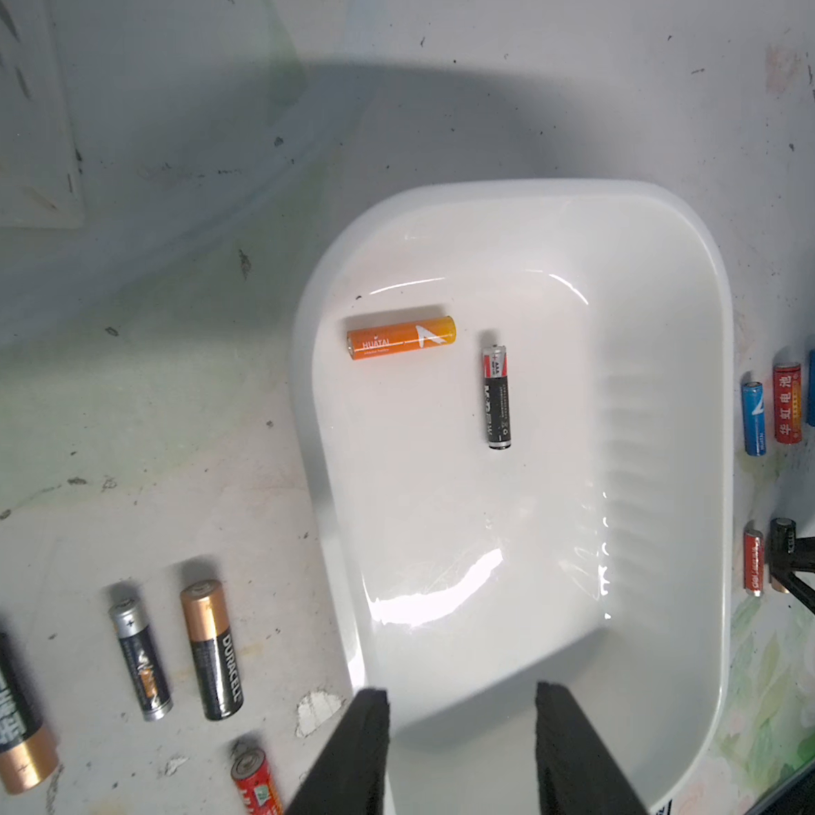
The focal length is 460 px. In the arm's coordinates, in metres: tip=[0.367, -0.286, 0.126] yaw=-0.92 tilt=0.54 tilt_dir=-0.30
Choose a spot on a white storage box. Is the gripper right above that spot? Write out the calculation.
White storage box: at (494, 560)
Spot straight below the gripper: (349, 518)
Gap right in the picture ≈ 0.068 m
Gap up in the picture ≈ -0.030 m
Picture right, in the arm's axes = (cos(yaw), sin(yaw)) = (cos(-0.92), sin(-0.92)) = (0.606, -0.796)
Picture up, in the arm's axes = (-sin(yaw), cos(yaw)) = (0.796, 0.606)
Move = gap right × picture right + gap up × picture up = 0.068 × (0.606, -0.796) + (-0.030) × (0.796, 0.606) = (0.017, -0.072) m
New position = tip + move = (0.367, -0.286) + (0.017, -0.072) = (0.384, -0.358) m
Distance to move = √(0.017² + (-0.072)²) = 0.074 m
Lined up (within 0.02 m)? 0.074 ≥ 0.02, so no
